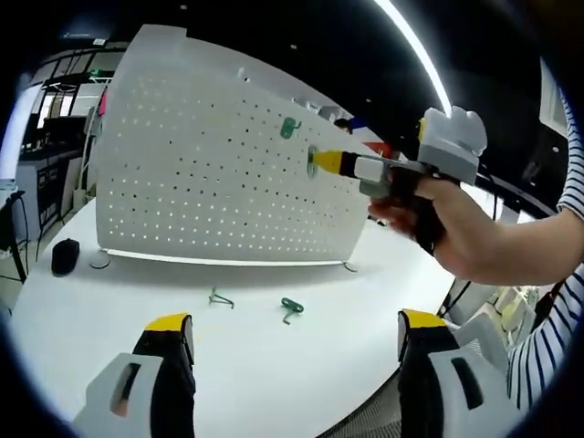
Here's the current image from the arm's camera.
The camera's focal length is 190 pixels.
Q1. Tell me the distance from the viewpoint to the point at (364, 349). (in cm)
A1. Depth: 27.6 cm.

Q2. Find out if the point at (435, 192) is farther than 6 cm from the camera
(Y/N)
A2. Y.

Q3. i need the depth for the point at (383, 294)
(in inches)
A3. 19.7 in from the camera.

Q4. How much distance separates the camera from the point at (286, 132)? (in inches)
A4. About 14.0 in.

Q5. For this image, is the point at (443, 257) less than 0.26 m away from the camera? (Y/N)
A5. Y.

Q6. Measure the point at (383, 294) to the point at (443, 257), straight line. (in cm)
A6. Approximately 40.6 cm.

